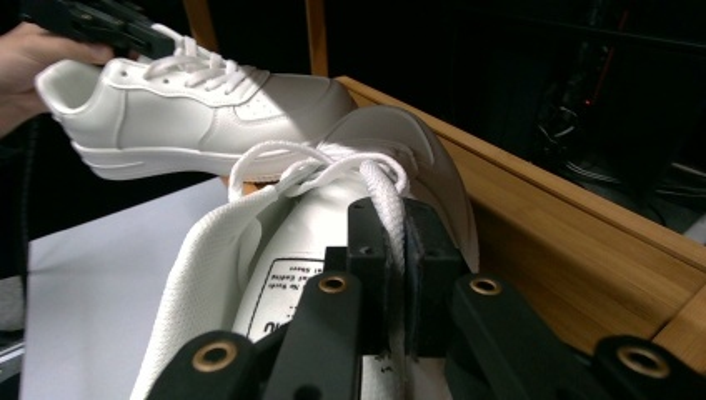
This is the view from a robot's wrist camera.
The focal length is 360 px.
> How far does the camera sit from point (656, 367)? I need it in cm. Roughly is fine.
Maybe 5 centimeters.
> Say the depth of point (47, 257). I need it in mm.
That's 536 millimeters.
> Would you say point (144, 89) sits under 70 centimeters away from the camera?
yes
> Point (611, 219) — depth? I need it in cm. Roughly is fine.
Somewhere near 25 centimeters.
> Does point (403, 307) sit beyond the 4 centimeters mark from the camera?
yes
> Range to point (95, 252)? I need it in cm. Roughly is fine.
54 centimeters.
